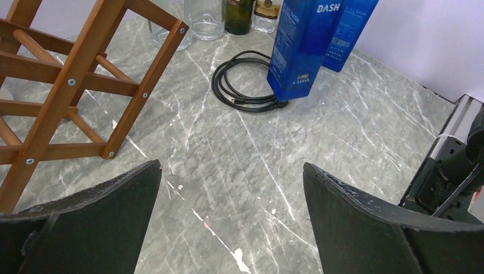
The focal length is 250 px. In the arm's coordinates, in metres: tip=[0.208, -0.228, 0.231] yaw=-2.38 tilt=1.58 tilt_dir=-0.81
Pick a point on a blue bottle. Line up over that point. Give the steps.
Blue bottle: pixel (310, 16)
Going straight down, the gripper lands at: (214, 258)
Offset right in the picture ≈ 0.086 m
Offset up in the picture ≈ 0.221 m
Picture right, in the arm's axes = (cos(yaw), sin(yaw)) = (cos(-2.38), sin(-2.38)) = (-0.724, -0.690)
Picture up, in the arm's axes = (-sin(yaw), cos(yaw)) = (0.690, -0.724)
Move = offset right × picture right + offset up × picture up = 0.086 × (-0.724, -0.690) + 0.221 × (0.690, -0.724) = (0.090, -0.219) m
Target = tip + move = (0.208, -0.228) + (0.090, -0.219) = (0.298, -0.447) m
Length of the move = √(0.090² + (-0.219)²) = 0.237 m
Lined up to begin with (within 0.02 m)? 0.237 ≥ 0.02, so no
